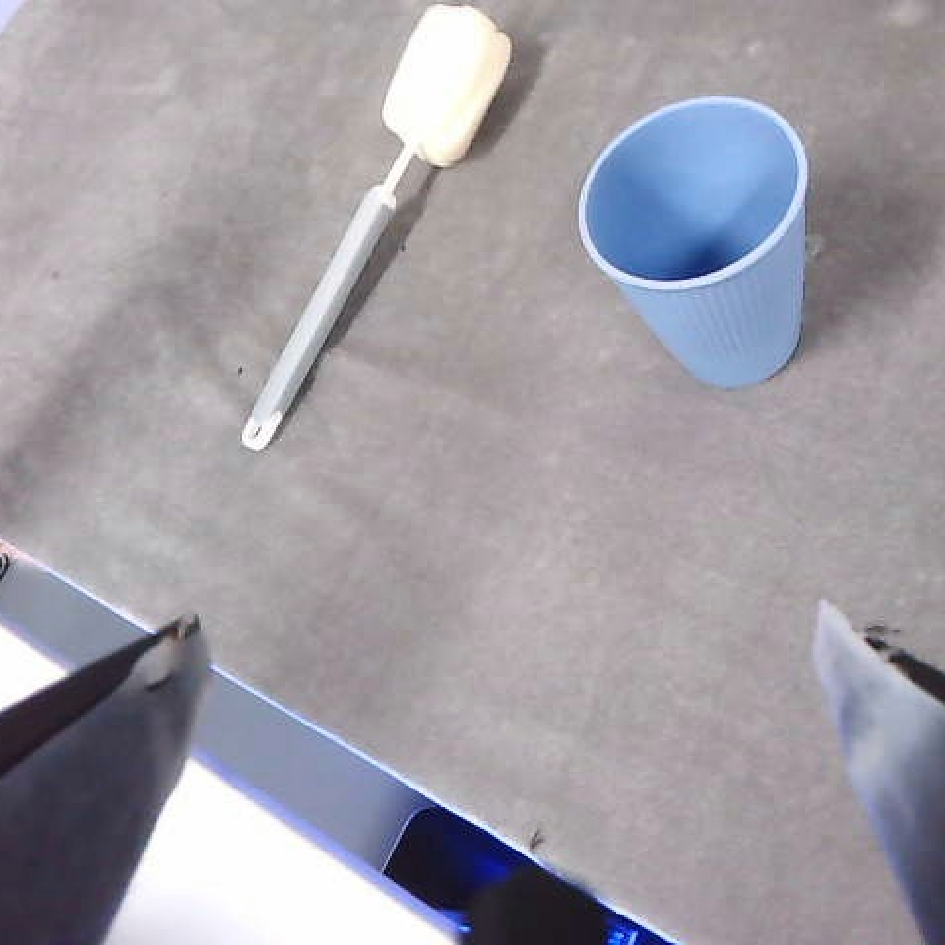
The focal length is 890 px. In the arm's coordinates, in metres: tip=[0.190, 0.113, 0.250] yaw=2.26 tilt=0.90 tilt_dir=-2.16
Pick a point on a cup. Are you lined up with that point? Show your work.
Cup: at (692, 201)
Spot straight below the gripper: (735, 817)
Offset right in the picture: about 0.016 m (measured parallel to the ground, though from here the point appears left of the landing spot)
Offset up in the picture: about 0.229 m
Picture right, in the arm's axes = (cos(yaw), sin(yaw)) = (cos(2.26), sin(2.26)) = (-0.636, 0.772)
Picture up, in the arm's axes = (-sin(yaw), cos(yaw)) = (-0.772, -0.636)
Move = offset right * picture right + offset up * picture up = 0.016 * (-0.636, 0.772) + 0.229 * (-0.772, -0.636) = (-0.187, -0.133) m
Target = tip + move = (0.190, 0.113) + (-0.187, -0.133) = (0.003, -0.020) m
Distance to move = sqrt((-0.187)^2 + (-0.133)^2) = 0.229 m
Lined up (within 0.02 m)? 0.229 >= 0.02, so no
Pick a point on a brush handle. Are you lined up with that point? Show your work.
Brush handle: at (290, 373)
Spot straight below the gripper: (735, 817)
Offset right in the picture: about -0.220 m
Offset up in the picture: about 0.237 m
Picture right, in the arm's axes = (cos(yaw), sin(yaw)) = (cos(2.26), sin(2.26)) = (-0.636, 0.772)
Picture up, in the arm's axes = (-sin(yaw), cos(yaw)) = (-0.772, -0.636)
Move = offset right * picture right + offset up * picture up = -0.220 * (-0.636, 0.772) + 0.237 * (-0.772, -0.636) = (-0.043, -0.321) m
Target = tip + move = (0.190, 0.113) + (-0.043, -0.321) = (0.147, -0.208) m
Distance to move = sqrt((-0.043)^2 + (-0.321)^2) = 0.324 m
Lined up (within 0.02 m)? 0.324 >= 0.02, so no
